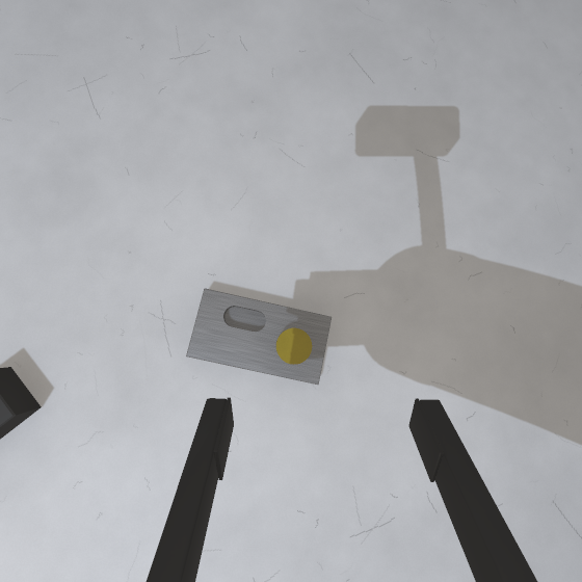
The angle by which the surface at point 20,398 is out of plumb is 0 degrees.
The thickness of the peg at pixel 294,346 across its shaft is 0.02 meters.
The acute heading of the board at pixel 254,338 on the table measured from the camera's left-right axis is 12 degrees.
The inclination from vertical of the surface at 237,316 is 90 degrees.
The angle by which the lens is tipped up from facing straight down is 10 degrees.
